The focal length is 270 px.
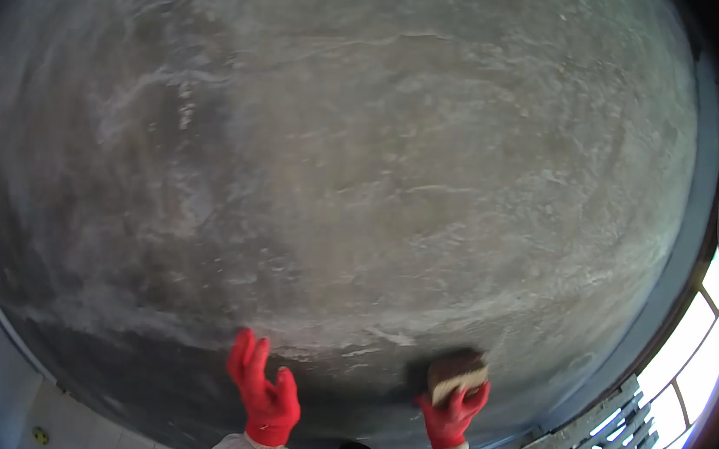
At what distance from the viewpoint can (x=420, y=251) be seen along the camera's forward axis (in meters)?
0.268

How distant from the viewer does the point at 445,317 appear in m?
0.325

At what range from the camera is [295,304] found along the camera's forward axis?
0.955 ft

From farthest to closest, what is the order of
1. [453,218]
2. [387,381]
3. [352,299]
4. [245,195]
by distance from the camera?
[387,381]
[352,299]
[453,218]
[245,195]

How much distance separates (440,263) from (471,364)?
200mm

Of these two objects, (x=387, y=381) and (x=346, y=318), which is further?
(x=387, y=381)

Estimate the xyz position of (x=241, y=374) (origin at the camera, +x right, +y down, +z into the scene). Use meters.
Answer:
(-0.135, 0.176, 0.253)

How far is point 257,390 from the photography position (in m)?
0.248

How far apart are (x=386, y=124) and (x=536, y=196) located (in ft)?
0.620

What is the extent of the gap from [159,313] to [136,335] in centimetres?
11.7

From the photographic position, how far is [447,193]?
0.240m

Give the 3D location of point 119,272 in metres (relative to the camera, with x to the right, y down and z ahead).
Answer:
(-0.319, 0.065, 0.244)

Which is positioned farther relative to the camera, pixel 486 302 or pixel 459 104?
pixel 486 302

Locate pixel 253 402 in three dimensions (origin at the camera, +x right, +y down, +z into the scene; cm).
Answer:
(-12.1, 21.6, 24.9)

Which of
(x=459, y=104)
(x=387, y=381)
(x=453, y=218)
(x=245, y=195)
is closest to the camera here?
(x=459, y=104)

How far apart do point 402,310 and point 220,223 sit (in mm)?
227

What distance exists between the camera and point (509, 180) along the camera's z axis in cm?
23.7

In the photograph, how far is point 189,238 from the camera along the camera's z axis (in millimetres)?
233

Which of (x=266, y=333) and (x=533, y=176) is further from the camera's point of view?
(x=266, y=333)

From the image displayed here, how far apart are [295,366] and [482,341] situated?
0.978ft

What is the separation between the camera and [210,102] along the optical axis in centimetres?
17.6

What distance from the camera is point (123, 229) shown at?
21.7 cm

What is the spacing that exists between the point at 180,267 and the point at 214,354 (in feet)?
0.584
